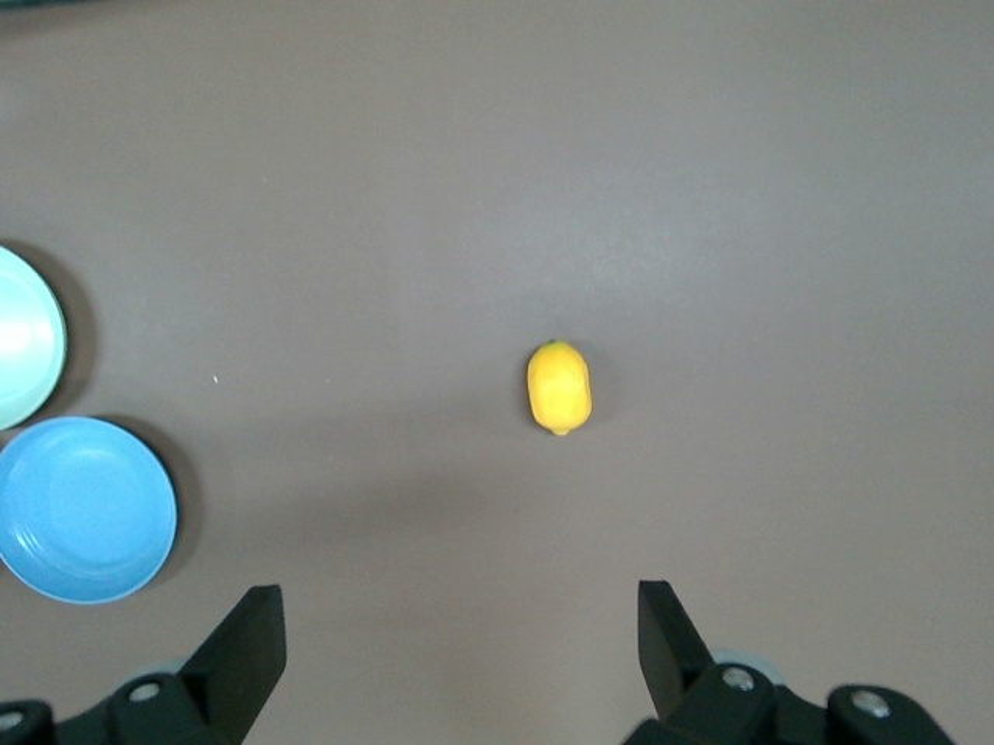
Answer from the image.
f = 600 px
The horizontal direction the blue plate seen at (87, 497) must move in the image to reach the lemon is right.
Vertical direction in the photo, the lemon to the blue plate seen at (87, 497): down.
